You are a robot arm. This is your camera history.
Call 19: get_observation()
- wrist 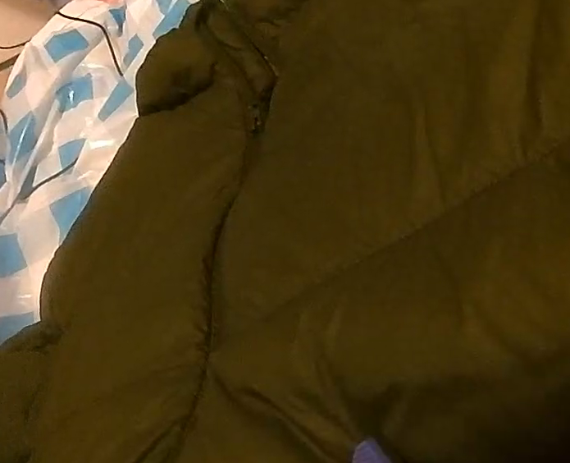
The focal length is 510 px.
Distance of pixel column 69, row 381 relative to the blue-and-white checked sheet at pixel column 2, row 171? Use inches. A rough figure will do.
17

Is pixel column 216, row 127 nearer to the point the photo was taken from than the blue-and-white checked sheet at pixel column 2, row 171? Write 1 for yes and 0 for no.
1

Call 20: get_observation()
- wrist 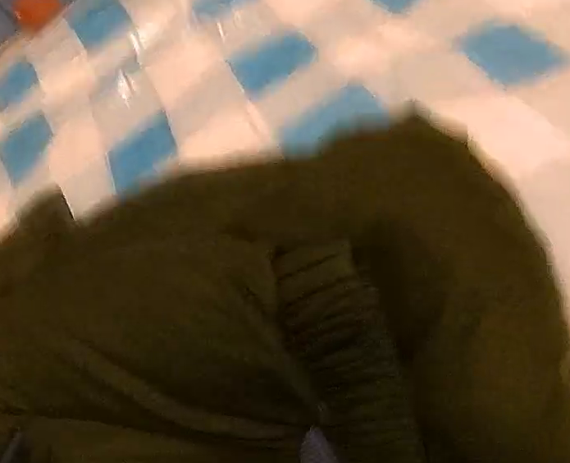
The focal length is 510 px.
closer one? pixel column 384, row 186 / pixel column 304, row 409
pixel column 304, row 409

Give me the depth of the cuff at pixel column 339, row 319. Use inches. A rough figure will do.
5

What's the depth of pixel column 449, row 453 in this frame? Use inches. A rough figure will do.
4

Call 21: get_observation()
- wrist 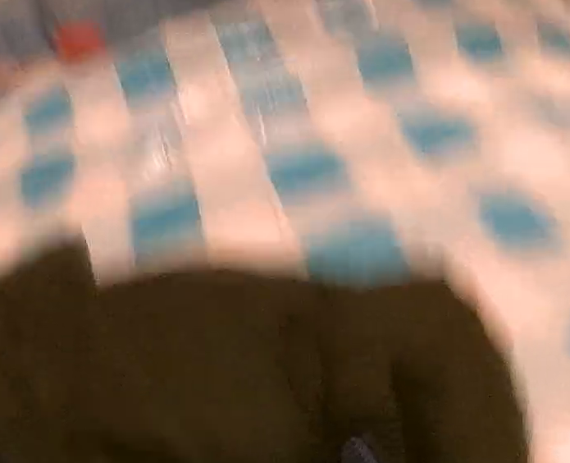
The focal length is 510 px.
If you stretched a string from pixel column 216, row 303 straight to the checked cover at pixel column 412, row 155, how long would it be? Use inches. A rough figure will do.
8

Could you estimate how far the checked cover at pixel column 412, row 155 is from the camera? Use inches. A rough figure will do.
15

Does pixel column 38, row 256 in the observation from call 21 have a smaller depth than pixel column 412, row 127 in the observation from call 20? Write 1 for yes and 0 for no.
0

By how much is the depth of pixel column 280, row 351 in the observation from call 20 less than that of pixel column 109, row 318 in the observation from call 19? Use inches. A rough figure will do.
8

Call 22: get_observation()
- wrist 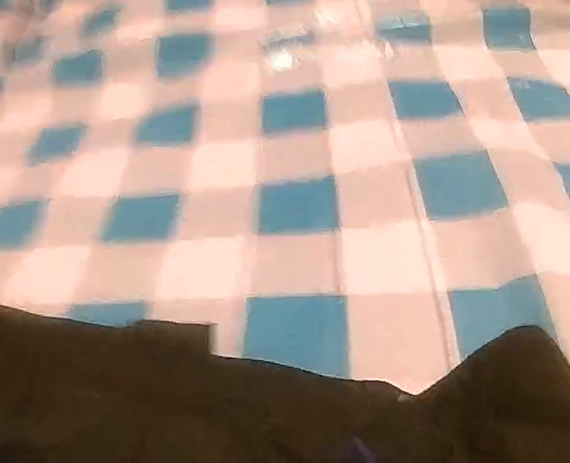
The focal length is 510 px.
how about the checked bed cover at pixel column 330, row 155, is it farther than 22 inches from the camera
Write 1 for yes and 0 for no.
0

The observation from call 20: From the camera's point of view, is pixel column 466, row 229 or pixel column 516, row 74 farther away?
pixel column 516, row 74

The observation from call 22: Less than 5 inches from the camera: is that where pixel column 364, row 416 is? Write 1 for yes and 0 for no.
0

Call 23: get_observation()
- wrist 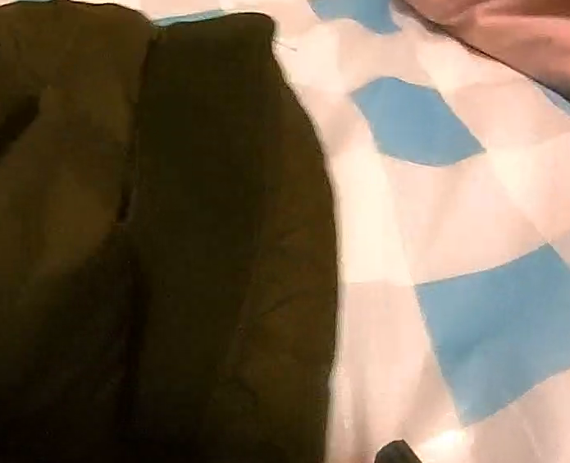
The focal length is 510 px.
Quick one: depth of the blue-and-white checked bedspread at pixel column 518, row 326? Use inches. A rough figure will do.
6

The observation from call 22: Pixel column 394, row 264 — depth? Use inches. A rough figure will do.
11

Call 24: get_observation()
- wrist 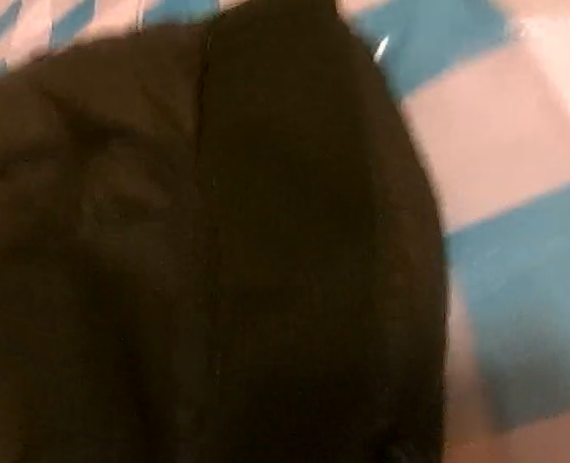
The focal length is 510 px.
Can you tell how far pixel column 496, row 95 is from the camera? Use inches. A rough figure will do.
6

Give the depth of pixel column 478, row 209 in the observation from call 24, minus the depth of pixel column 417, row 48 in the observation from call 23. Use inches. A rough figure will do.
-5

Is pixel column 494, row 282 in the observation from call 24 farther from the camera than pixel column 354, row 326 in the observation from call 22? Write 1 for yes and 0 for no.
0

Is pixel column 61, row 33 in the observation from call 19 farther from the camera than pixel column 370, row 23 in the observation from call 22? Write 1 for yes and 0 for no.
1

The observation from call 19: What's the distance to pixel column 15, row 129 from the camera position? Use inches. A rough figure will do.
25

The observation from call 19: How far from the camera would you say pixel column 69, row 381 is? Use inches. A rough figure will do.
12

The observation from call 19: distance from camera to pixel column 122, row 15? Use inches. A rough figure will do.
27

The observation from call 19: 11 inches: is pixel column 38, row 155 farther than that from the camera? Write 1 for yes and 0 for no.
1

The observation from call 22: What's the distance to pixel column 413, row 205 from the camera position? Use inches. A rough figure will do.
13

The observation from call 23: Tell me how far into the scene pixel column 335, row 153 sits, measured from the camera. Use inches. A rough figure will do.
8

